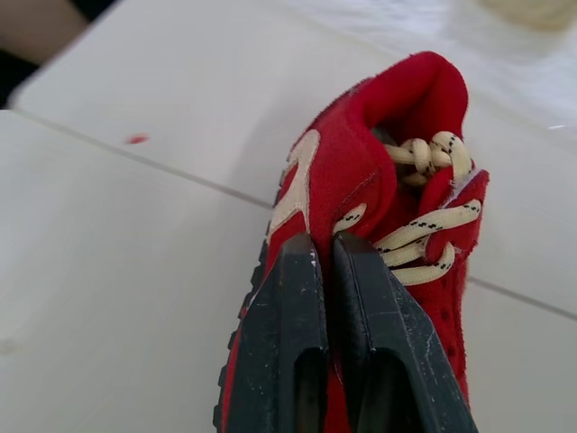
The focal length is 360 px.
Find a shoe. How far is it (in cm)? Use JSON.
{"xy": [381, 170], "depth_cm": 9.5}
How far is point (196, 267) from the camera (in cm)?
13.4
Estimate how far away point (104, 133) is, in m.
0.16
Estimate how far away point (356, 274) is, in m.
0.07
